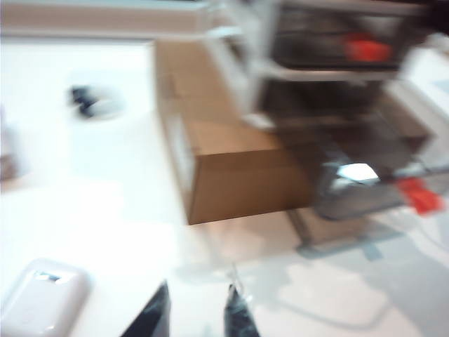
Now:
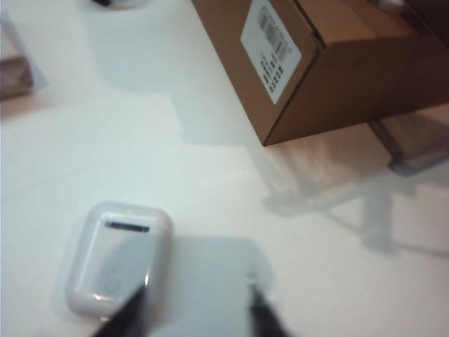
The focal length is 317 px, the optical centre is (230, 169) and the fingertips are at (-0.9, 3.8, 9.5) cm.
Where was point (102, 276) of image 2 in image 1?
[22, 311]
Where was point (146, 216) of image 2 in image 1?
[68, 271]
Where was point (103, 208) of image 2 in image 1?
[38, 263]
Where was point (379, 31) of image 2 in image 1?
[252, 146]
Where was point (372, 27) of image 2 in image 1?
[246, 143]
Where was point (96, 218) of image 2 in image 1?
[30, 270]
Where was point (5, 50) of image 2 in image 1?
[5, 149]
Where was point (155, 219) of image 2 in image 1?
[75, 274]
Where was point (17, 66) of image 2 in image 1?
[8, 159]
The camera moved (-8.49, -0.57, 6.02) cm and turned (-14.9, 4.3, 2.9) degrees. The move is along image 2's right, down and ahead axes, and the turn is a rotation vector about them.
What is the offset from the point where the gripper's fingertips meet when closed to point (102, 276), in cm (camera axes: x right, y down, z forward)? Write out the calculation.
In image 1: (22, 311)
Lens distortion: small
With the camera's turn undone = (22, 311) rotated by (14.9, -4.3, -2.9) degrees = (11, 235)
Disparity in x = 11 - 102 = -91 px
Pixels from centre = 11 - 230 = -219 px
Depth = (focal length × move right - pixels from centre × move ahead) / disparity = (317 × (-8.49) - (-219) × 6.02) / (-91) = (-2691.33 - (-1318.38)) / (-91) = -1372.95 / (-91) = 15.1 cm
Right of the camera = (x - centre x) × depth / focal length = (102 - 230) × 15.1 / 317 = -6.1 cm
Down from the camera = (y - centre y) × depth / focal length = (276 - 169) × 15.1 / 317 = 5.1 cm
From the fingertips = (right, down, depth) - fingertips = (-6.1, 5.1, 15.1) - (-0.9, 3.8, 9.5) = (-5.2, 1.3, 5.6) cm
Between the fingers? no
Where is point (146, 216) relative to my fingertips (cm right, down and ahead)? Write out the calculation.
In image 1: (68, 271)
Lens distortion: small
With the camera's turn undone = (68, 271) rotated by (14.9, -4.3, -2.9) degrees = (49, 196)
Disparity in x = 49 - 146 = -97 px
Pixels from centre = 49 - 230 = -181 px
Depth = (focal length × move right - pixels from centre × move ahead) / disparity = (317 × (-8.49) - (-181) × 6.02) / (-97) = (-2691.33 - (-1089.62)) / (-97) = -1601.71 / (-97) = 16.5 cm
Right of the camera = (x - centre x) × depth / focal length = (146 - 230) × 16.5 / 317 = -4.4 cm
Down from the camera = (y - centre y) × depth / focal length = (216 - 169) × 16.5 / 317 = 2.4 cm
From the fingertips = (right, down, depth) - fingertips = (-4.4, 2.4, 16.5) - (-0.9, 3.8, 9.5) = (-3.5, -1.4, 7.0) cm
Between the fingers? no
